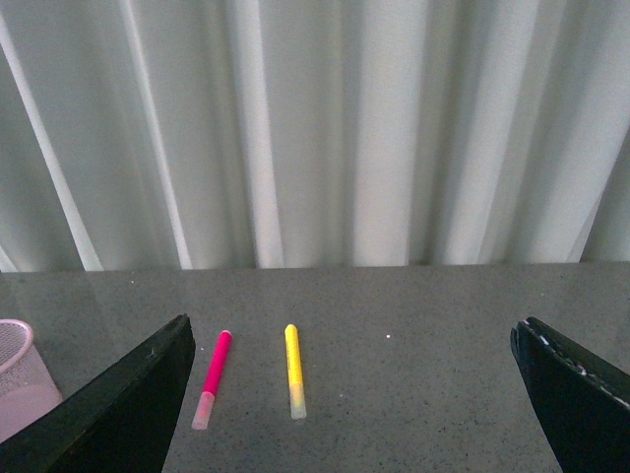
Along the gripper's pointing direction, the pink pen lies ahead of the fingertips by 22 cm.
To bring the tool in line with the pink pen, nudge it left.
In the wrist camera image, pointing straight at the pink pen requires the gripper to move down.
